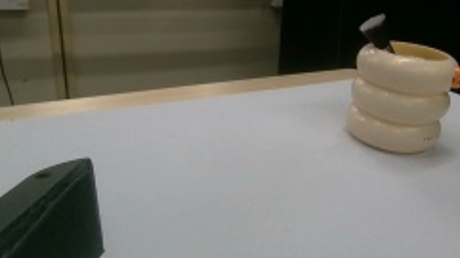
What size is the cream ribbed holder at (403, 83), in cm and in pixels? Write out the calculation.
Actual size ≈ 9.9 cm
Opposite edges: (351, 87), (448, 106)
Size in pixels = √((448 − 351)² + (106 − 87)²) = 99 px
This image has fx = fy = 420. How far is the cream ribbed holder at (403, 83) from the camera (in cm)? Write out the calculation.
Depth = focal length × actual size ÷ size in pixels = 420 × 9.9 ÷ 99 = 42.0 cm
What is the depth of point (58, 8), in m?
1.362
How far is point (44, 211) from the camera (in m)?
0.068
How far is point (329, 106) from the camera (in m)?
0.547
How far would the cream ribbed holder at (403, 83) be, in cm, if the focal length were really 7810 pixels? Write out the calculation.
Depth = focal length × actual size ÷ size in pixels = 7810 × 9.9 ÷ 99 = 781.0 cm
